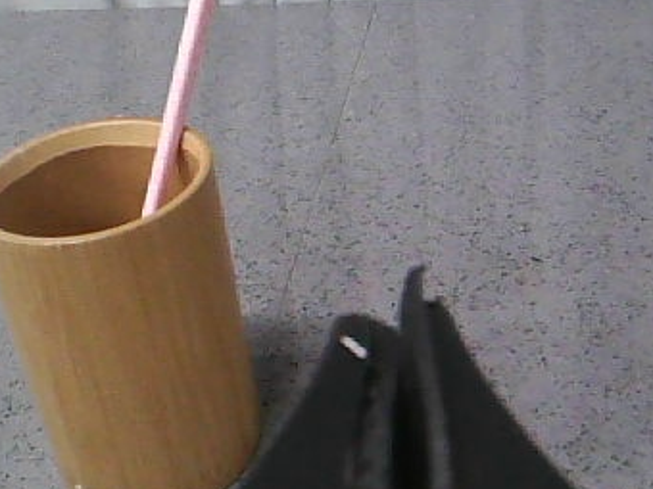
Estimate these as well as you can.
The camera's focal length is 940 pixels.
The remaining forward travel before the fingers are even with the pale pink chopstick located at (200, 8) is 24 cm.
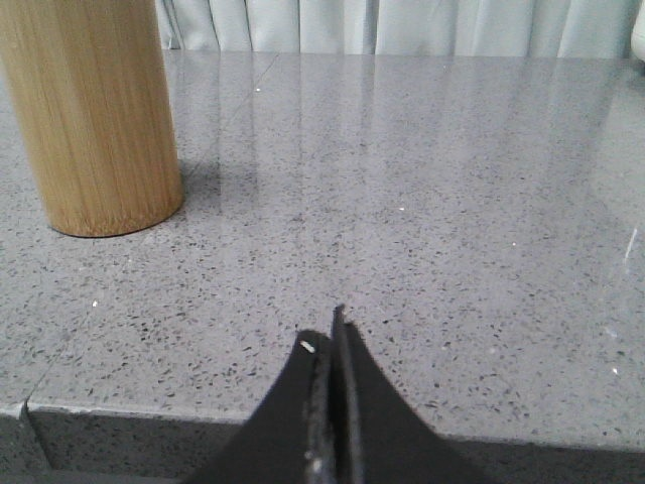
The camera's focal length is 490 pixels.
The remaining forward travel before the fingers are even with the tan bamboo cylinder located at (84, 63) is 15 cm.
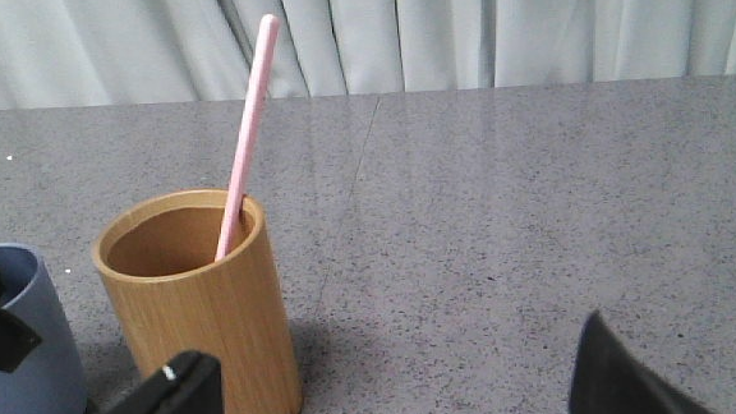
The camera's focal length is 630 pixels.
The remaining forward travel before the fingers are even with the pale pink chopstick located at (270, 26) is 23 cm.
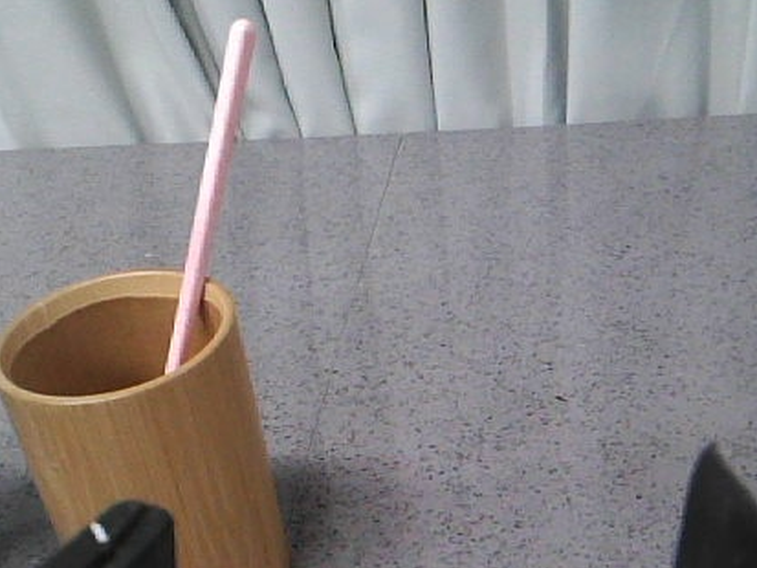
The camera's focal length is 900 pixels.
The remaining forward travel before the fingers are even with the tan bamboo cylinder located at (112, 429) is 15 cm.
